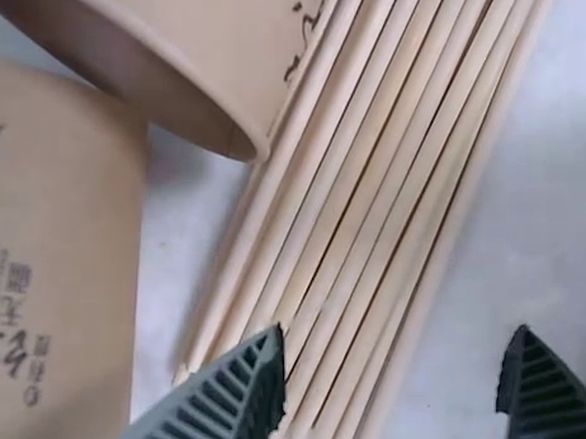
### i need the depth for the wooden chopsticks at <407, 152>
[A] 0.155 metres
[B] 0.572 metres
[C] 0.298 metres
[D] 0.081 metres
A

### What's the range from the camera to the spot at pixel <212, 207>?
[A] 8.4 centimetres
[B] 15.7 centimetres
B

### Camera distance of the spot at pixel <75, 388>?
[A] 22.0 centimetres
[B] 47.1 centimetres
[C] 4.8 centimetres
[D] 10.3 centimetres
D

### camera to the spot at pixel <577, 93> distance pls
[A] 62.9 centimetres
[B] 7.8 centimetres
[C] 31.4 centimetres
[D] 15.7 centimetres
D

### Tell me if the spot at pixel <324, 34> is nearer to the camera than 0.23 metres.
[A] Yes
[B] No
A

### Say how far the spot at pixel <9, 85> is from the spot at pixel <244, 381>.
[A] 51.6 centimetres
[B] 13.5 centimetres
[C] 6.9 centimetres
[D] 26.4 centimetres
C

